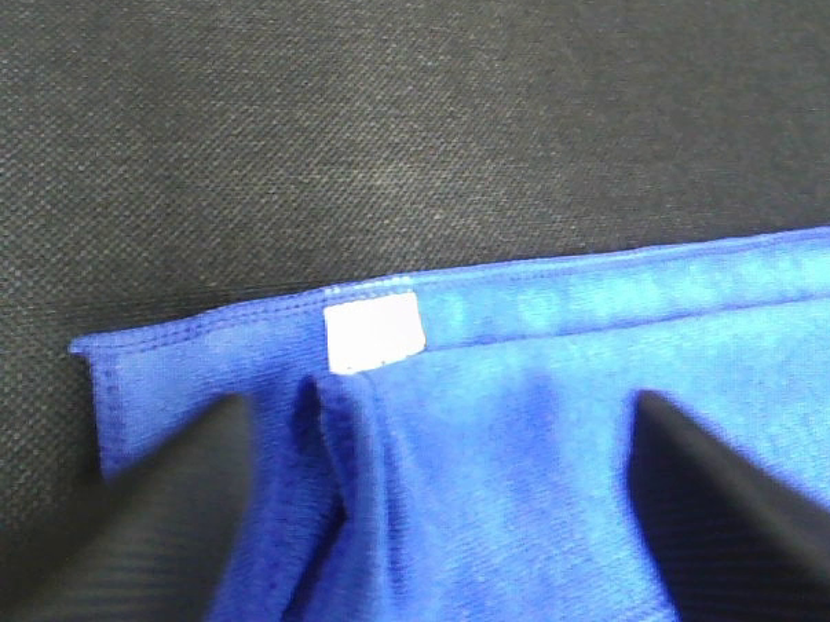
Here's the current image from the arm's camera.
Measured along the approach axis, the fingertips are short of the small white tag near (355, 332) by 4.9 cm.
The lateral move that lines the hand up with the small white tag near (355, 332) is 2.0 cm left.
